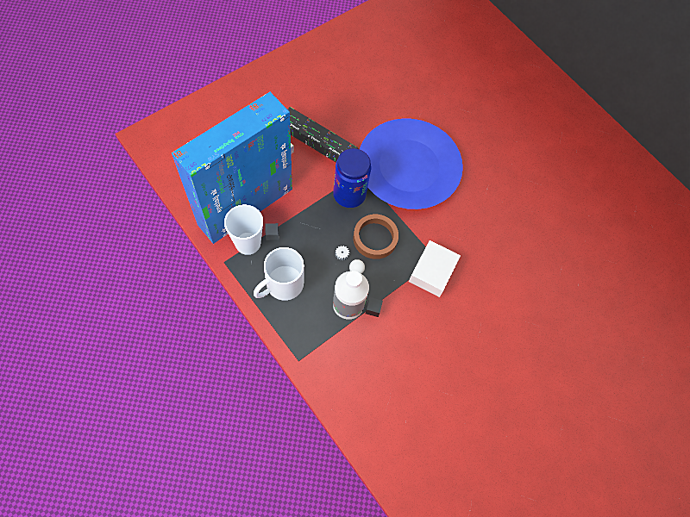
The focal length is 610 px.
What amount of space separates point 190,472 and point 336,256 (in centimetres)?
96.8

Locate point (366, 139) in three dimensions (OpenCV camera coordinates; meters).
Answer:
(0.049, -0.279, 1.418)

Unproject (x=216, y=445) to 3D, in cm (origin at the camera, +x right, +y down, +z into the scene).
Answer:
(-39.9, 58.1, 188.9)

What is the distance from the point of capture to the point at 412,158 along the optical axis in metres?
1.42

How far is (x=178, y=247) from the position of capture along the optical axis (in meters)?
2.14

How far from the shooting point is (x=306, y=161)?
140.8cm

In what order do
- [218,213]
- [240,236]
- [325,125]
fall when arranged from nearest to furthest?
[218,213]
[240,236]
[325,125]

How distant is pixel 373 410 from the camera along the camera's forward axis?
1196 mm

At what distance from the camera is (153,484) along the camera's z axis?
183.3 cm

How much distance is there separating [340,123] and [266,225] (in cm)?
33.4

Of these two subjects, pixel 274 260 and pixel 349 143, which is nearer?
pixel 274 260

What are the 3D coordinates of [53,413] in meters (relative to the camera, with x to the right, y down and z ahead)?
(-0.909, 0.483, 1.895)

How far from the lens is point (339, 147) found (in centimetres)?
138.6

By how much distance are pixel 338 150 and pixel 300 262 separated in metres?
0.31

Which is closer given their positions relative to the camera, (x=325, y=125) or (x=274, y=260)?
(x=274, y=260)

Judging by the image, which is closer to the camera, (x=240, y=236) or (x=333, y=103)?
(x=240, y=236)

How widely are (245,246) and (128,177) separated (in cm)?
117.8

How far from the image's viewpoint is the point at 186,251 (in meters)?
2.13

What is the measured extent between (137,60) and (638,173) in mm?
1921

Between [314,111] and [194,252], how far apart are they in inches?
34.53

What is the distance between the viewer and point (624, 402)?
1.23 meters

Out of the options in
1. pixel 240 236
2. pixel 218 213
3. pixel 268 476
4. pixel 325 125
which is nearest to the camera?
pixel 218 213

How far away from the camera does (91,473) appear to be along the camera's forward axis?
1.83m
